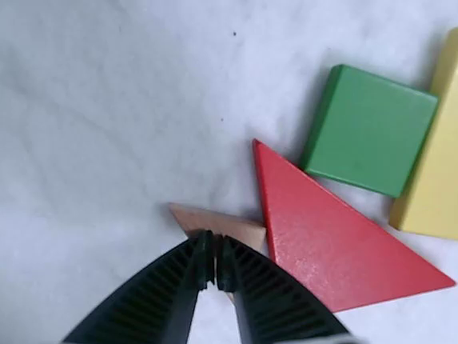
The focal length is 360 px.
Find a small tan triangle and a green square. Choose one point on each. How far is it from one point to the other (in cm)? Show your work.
Small tan triangle: pixel (224, 225), depth ≈ 12.3 cm
Green square: pixel (368, 129), depth ≈ 11.4 cm
Gap in the image plane ≈ 5.5 cm
Depth gap = 12.3 - 11.4 = 0.9 cm
Straight-line distance = √(gap in the image plane² + depth gap²) = √(5.5² + 0.9²) = 5.6 cm
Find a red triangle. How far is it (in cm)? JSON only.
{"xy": [328, 232], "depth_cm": 12.5}
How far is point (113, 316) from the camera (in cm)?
8.8
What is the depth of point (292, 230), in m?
0.124
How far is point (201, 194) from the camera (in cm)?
12.6
